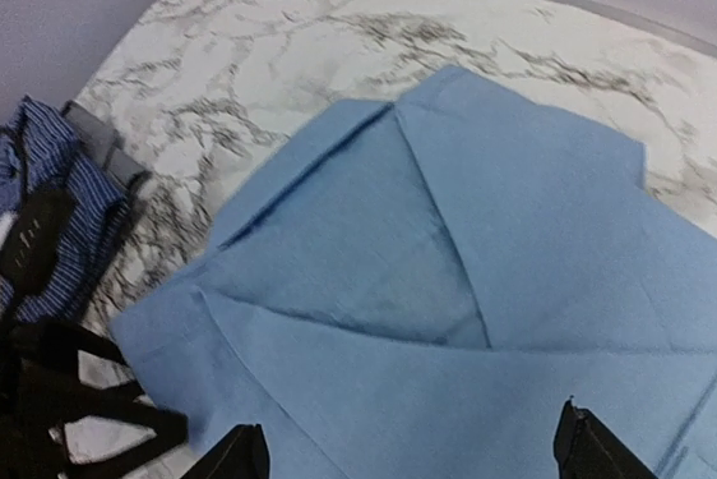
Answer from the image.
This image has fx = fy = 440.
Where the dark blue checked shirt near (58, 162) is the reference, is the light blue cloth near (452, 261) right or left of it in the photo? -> right
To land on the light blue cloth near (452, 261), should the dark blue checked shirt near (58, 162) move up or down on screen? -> down
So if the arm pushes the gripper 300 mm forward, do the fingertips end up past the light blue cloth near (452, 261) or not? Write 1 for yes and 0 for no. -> 1
